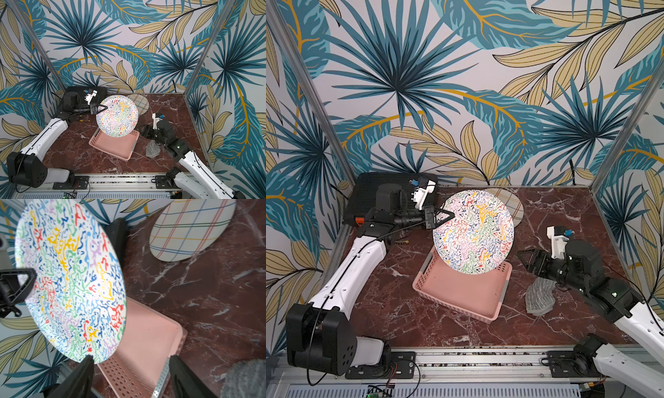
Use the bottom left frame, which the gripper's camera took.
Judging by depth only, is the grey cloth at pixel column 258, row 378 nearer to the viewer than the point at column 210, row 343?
Yes

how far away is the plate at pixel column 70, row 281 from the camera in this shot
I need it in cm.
17.3

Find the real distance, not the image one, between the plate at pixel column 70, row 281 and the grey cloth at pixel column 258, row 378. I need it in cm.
29.7

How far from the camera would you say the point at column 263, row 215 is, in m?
0.250

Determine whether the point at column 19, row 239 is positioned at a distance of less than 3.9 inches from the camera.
No

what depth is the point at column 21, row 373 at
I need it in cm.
55.8

